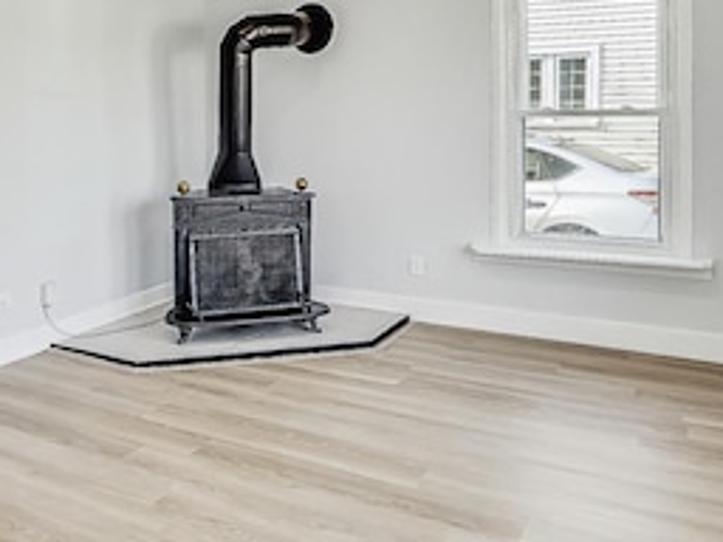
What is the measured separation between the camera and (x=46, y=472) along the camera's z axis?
9.54 ft

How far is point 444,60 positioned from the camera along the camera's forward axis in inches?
194

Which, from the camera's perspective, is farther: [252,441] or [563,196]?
[563,196]

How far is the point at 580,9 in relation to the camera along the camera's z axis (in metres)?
4.68

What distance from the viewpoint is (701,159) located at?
14.8 ft

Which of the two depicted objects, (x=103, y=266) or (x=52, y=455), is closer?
(x=52, y=455)

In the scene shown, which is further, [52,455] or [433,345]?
[433,345]

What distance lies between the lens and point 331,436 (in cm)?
339

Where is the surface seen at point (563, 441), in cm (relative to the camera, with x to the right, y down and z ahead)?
(77, 66, 344)

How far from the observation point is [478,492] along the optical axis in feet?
9.70

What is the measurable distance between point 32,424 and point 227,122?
7.44 feet

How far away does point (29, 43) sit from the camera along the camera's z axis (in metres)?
4.06

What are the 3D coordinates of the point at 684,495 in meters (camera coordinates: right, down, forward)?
(1.06, 0.74, 3.01)

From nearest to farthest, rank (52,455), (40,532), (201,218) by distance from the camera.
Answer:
(40,532) < (52,455) < (201,218)

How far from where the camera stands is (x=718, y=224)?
14.9 ft

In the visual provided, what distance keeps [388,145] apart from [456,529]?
295 centimetres

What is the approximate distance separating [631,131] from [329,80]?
1.83 m

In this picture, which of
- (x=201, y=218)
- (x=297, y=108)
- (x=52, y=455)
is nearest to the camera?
(x=52, y=455)

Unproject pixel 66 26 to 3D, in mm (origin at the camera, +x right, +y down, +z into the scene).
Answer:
(-1678, -1388, 4297)

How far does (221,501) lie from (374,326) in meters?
2.28

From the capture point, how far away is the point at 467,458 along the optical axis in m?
3.23

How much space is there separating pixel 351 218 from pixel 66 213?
186 centimetres

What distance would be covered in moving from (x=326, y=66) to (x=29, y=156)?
6.67 ft
